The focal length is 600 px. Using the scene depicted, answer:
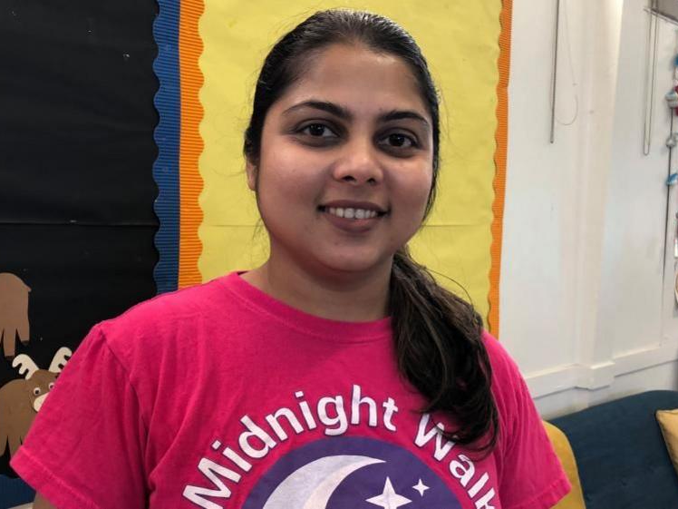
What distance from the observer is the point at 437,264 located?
5.33 ft

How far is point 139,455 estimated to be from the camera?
0.62m

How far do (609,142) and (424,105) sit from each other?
1.56 m

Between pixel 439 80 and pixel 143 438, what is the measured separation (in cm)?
126

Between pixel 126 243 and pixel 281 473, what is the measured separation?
0.65 m

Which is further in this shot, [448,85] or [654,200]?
[654,200]

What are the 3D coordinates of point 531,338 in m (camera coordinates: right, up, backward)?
(0.64, -0.28, -1.95)

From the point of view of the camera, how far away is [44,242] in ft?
3.43

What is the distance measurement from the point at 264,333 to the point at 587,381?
1724 millimetres

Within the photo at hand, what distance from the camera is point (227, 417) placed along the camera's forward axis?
0.63 m

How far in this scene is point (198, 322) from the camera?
663 mm

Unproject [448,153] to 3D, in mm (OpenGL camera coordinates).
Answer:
(303, 279, -1645)

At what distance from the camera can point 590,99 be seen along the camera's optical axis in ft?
6.67

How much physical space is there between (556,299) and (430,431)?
1494mm

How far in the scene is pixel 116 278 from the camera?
3.67ft

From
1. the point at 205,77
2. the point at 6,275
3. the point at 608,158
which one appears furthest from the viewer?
the point at 608,158

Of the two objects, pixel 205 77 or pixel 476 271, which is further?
pixel 476 271

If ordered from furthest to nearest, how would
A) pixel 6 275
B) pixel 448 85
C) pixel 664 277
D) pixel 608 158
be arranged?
pixel 664 277, pixel 608 158, pixel 448 85, pixel 6 275

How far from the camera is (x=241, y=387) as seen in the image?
64 cm

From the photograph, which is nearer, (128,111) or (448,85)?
(128,111)

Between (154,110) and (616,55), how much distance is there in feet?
5.25

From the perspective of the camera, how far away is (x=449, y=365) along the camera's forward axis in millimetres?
747

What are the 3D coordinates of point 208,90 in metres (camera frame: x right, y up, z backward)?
(-0.26, 0.33, -1.20)
